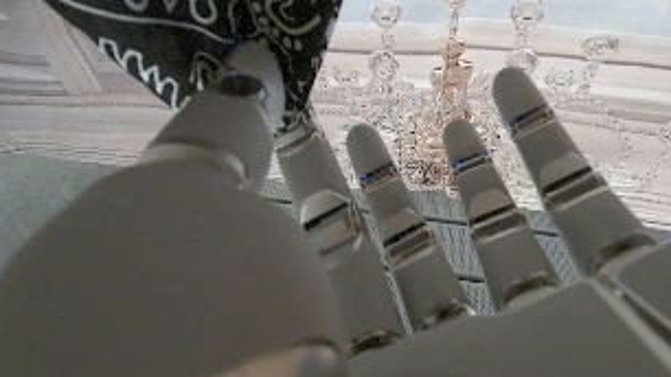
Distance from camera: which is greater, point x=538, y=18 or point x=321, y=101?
point x=321, y=101
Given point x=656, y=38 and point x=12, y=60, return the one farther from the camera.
point x=12, y=60
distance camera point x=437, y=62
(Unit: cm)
37.2 cm
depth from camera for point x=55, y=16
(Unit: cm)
41.1 cm
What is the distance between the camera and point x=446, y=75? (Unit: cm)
38.0 cm
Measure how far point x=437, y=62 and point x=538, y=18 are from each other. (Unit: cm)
7.8 cm
